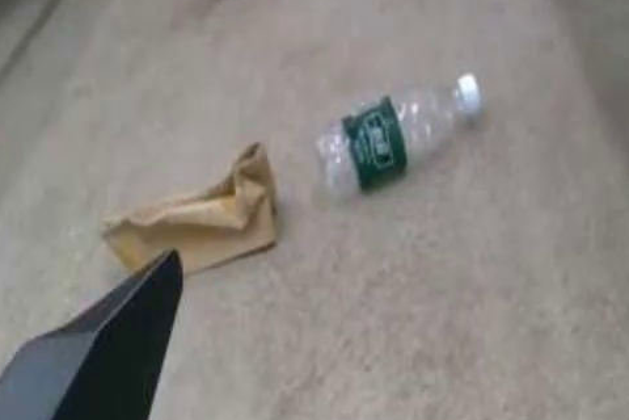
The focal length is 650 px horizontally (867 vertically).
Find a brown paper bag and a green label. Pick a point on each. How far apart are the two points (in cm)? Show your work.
Brown paper bag: pixel (216, 225), depth ≈ 63.2 cm
Green label: pixel (378, 148), depth ≈ 63.5 cm
Difference in the image plane ≈ 16.8 cm
Depth difference = 63.5 − 63.2 = 0.3 cm
Straight-line distance = √(difference in the image plane² + depth difference²) = √(16.8² + 0.3²) = 16.8 cm
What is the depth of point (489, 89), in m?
0.717
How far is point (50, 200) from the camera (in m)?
0.823
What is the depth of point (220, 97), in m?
0.876
